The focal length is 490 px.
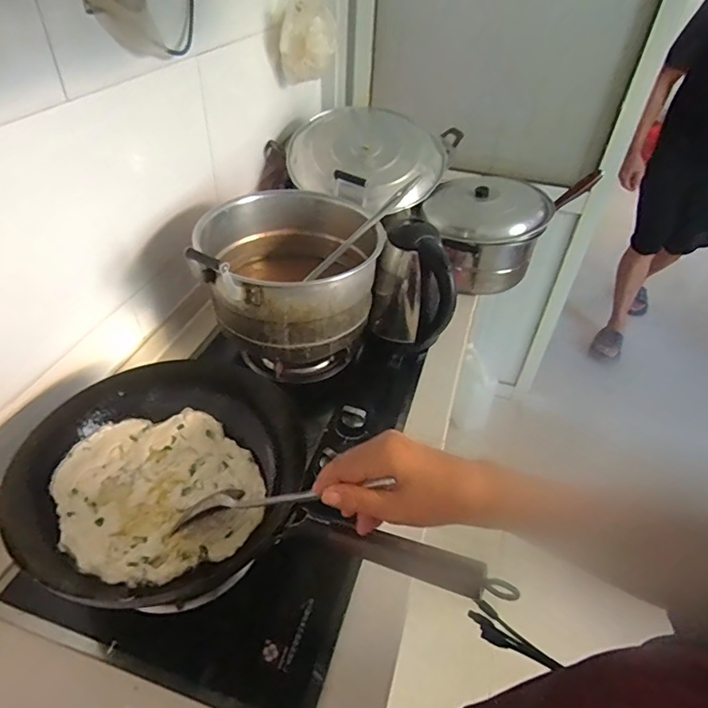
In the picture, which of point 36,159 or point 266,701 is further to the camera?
point 36,159

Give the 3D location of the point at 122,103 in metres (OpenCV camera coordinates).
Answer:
(-0.355, -0.386, 0.755)

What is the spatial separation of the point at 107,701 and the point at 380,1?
1.50 m

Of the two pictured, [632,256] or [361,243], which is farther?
[632,256]

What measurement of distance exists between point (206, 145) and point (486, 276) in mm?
616

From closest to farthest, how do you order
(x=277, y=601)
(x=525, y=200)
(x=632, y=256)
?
1. (x=277, y=601)
2. (x=525, y=200)
3. (x=632, y=256)

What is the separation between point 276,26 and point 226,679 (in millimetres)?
1165

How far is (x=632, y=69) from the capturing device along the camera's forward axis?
1.33 meters

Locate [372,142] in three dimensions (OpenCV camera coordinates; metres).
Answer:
(0.045, -0.508, 1.181)

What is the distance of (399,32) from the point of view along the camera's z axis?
4.236ft

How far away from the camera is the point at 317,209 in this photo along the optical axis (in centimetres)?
85.3

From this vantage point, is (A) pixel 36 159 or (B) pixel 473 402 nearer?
(A) pixel 36 159

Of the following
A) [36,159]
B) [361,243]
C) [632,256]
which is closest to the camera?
[36,159]

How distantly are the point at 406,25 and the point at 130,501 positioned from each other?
4.309 feet

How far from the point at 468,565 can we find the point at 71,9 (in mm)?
761

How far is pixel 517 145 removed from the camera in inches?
50.17

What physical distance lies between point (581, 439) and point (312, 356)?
1.69 m

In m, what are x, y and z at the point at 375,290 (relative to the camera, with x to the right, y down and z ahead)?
(0.039, -0.112, 0.873)

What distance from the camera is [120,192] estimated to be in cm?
78.3

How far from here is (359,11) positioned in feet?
4.11

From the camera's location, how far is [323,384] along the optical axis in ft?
2.87

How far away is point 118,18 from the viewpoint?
2.088 feet

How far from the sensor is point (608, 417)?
6.868 ft
